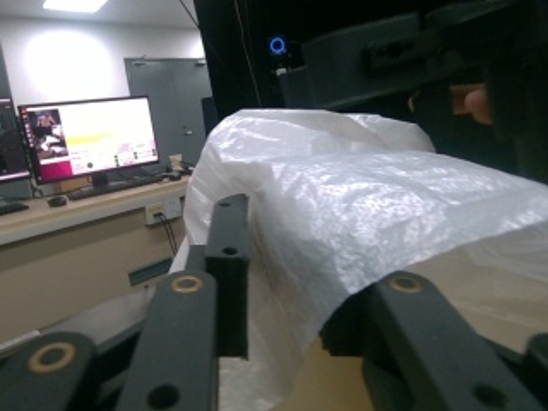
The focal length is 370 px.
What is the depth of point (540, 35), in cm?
10.0
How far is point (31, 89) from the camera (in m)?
3.703
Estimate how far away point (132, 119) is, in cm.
183.3
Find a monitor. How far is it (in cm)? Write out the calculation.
Location: (88, 136)
Endpoints: (29, 147), (155, 137)
Span in the image = √((155 − 29)² + (147 − 137)²) = 126 px
True span ≈ 57.6 cm
Distance from the camera = focal length × true span / span in the image = 370 × 57.6 / 126 = 169.1 cm
